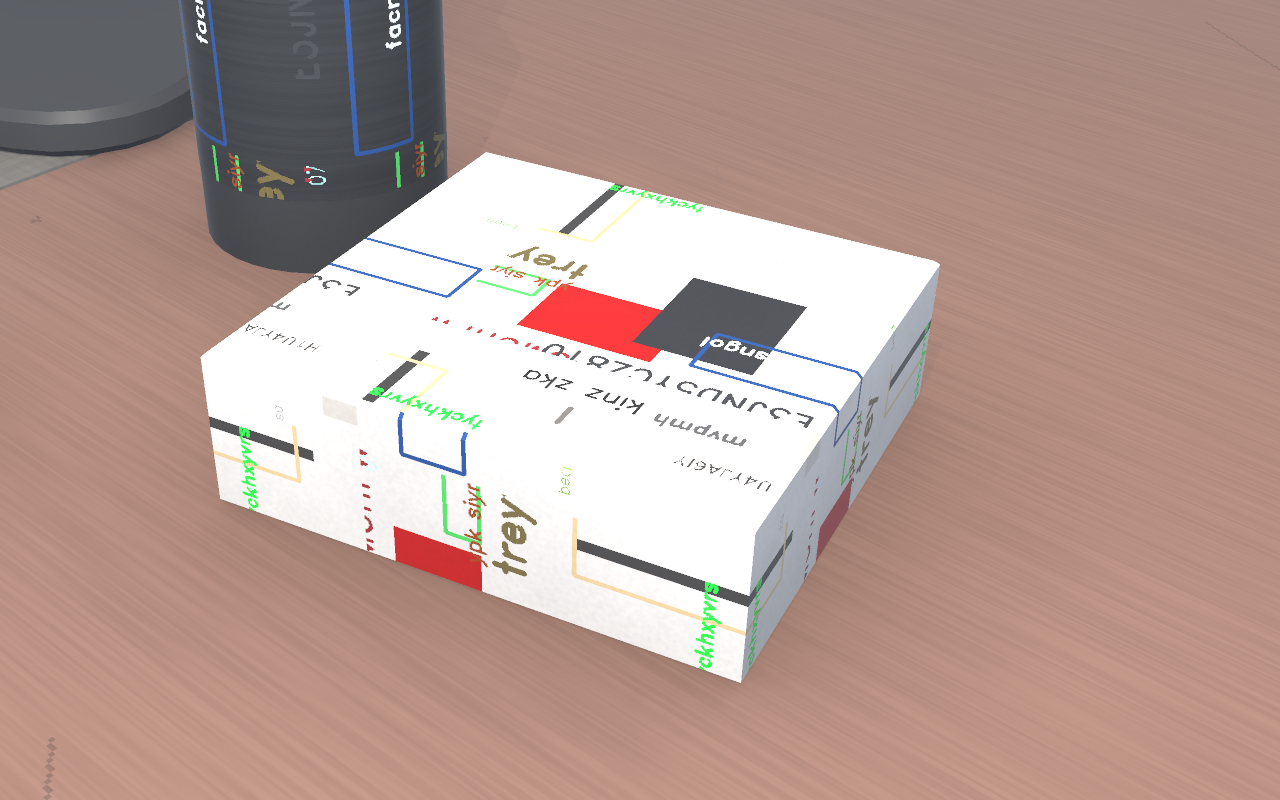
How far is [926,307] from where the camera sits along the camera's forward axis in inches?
9.83

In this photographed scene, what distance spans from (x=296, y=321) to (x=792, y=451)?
0.075 m

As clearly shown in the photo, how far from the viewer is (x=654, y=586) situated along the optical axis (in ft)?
0.665

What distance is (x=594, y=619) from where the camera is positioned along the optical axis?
211 mm

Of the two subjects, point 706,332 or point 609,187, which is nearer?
point 706,332

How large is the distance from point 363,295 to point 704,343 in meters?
0.052

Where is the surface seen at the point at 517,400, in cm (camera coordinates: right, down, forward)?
(-1.7, 0.0, 21.2)

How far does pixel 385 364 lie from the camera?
0.218 metres

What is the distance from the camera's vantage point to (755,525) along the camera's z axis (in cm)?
19.1

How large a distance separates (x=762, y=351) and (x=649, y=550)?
0.039m

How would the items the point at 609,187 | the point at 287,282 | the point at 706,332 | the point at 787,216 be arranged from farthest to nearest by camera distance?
the point at 787,216
the point at 287,282
the point at 609,187
the point at 706,332

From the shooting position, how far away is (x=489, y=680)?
20.4 centimetres

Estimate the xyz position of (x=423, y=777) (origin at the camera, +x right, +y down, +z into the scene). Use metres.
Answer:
(-0.026, 0.046, 0.190)

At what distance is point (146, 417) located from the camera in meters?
0.252

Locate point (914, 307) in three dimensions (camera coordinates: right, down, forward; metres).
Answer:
(0.042, -0.014, 0.241)

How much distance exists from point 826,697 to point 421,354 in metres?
0.073

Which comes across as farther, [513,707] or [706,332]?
[706,332]

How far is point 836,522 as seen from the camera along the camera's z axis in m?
0.231

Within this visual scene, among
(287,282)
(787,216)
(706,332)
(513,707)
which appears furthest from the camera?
(787,216)

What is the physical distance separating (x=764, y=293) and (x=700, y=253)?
0.015 m

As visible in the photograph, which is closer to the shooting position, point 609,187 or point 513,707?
point 513,707

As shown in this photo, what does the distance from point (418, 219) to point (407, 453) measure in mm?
58

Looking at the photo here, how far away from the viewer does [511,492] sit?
206mm
